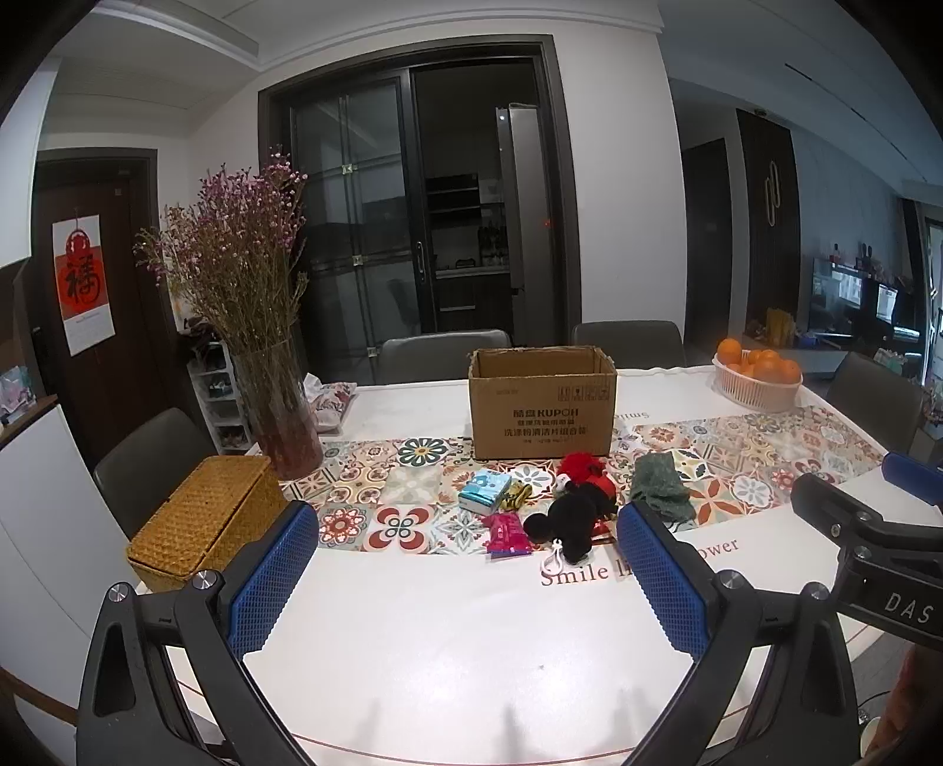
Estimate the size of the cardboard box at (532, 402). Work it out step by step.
Physical size ≈ 22.9 cm
Edges: (470, 404), (615, 400)
Size in the image = √((615 − 470)² + (404 − 400)²) = 145 px
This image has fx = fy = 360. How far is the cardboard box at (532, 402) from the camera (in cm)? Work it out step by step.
Distance = focal length × physical size / size in the image = 360 × 22.9 / 145 = 56.9 cm
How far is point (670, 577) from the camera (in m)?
0.073
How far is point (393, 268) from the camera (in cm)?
174.1
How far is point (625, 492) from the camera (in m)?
0.496
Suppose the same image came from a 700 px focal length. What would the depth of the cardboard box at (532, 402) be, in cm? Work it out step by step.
Distance = focal length × physical size / size in the image = 700 × 22.9 / 145 = 110.6 cm
